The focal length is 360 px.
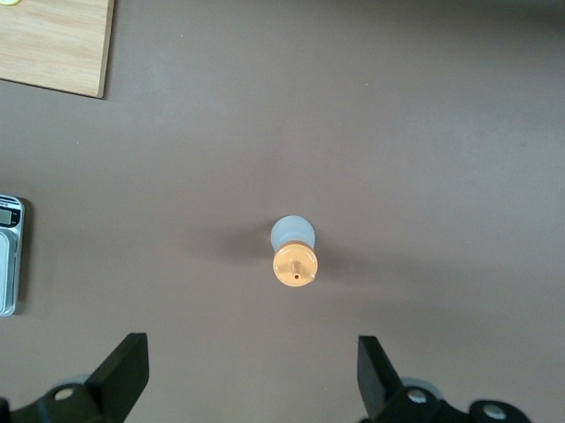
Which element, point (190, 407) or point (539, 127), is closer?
point (539, 127)

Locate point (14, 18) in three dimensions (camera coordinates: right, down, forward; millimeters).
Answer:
(-395, -285, 522)

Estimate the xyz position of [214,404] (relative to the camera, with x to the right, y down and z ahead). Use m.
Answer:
(-0.121, 0.346, 0.631)

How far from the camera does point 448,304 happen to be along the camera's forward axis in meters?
0.599

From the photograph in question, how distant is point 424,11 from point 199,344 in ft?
2.110

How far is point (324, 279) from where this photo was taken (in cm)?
59.4

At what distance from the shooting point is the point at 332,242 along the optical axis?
0.585 metres

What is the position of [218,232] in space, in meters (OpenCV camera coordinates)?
(-0.104, 0.034, 0.584)

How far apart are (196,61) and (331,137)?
23.7cm

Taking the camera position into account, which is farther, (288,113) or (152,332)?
(152,332)

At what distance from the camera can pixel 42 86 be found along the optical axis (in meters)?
0.538

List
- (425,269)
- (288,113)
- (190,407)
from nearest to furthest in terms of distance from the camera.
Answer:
(288,113)
(425,269)
(190,407)

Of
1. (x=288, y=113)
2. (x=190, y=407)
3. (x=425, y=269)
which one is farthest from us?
(x=190, y=407)

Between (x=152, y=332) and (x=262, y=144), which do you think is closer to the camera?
(x=262, y=144)

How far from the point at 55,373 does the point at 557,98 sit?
94.8cm

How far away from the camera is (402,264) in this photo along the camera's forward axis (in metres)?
0.590

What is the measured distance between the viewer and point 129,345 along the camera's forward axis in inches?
5.25

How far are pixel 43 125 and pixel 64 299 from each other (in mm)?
291

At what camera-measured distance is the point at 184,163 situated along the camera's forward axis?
1.861 ft

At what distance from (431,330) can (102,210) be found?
0.586m

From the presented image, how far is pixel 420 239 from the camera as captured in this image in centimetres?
58.3

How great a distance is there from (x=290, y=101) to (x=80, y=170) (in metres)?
0.353

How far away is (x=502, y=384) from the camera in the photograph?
2.035ft
